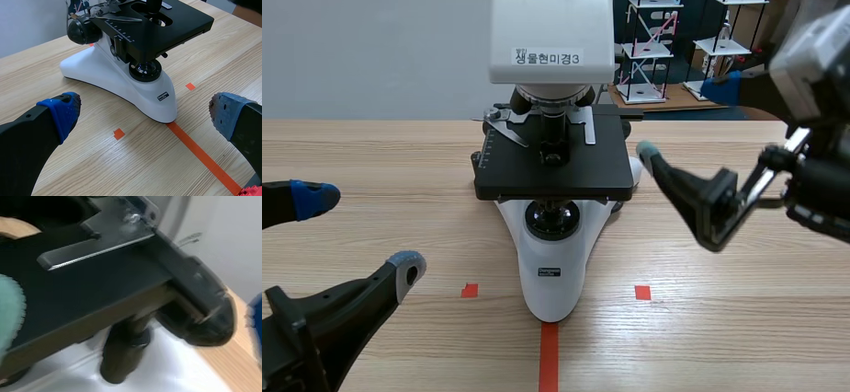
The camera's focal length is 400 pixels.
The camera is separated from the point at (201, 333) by 10.8 in.
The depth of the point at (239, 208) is 51.0 in.
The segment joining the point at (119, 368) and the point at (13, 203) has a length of 4.7 in.
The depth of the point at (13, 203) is 7.4 in.
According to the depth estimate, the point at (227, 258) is 55.0 in from the camera.
